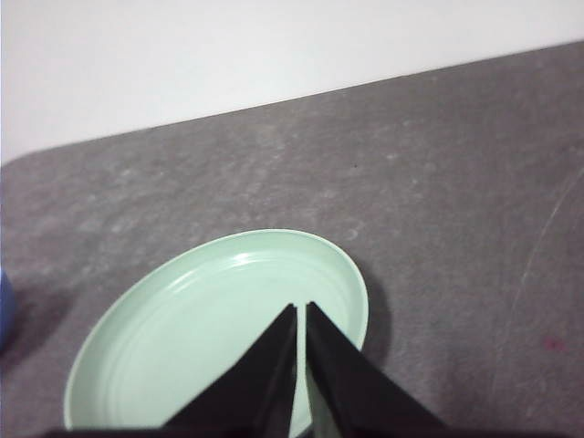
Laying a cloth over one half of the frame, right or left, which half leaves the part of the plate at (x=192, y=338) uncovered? Right.
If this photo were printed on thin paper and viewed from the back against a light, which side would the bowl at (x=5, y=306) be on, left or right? Right.
